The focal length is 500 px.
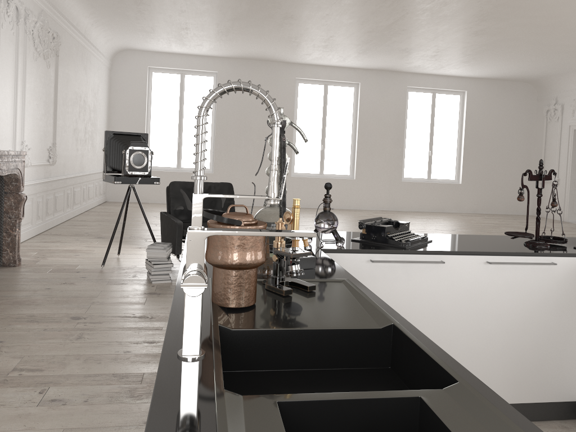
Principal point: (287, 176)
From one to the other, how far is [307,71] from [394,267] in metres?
11.3

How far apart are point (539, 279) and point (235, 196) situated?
2125 millimetres

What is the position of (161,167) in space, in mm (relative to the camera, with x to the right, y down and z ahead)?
(-3275, -229, 12837)

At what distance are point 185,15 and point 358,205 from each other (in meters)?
6.99

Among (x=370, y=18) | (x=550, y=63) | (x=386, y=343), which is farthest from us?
(x=550, y=63)

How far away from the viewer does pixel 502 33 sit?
9.24 m

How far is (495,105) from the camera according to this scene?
46.5 feet

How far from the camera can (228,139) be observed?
42.5ft

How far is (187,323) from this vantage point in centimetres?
102

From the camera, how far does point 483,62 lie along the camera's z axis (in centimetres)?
1189

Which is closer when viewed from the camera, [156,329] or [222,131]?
[156,329]

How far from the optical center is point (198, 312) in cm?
102

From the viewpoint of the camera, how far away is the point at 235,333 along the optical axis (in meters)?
1.23

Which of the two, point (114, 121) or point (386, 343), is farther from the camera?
point (114, 121)

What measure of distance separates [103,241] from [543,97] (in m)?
12.6

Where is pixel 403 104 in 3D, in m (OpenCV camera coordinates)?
(3.17, -1.98, 13.70)

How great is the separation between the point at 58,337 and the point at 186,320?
2.88 meters

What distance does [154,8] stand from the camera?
8.71m

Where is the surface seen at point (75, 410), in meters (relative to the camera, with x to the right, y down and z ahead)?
(-1.06, 1.17, 2.48)

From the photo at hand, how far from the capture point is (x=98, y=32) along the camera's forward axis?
1018 cm

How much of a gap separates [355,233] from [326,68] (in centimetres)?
1088

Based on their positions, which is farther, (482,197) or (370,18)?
(482,197)

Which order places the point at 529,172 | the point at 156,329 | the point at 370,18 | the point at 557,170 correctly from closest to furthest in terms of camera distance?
the point at 529,172, the point at 156,329, the point at 370,18, the point at 557,170
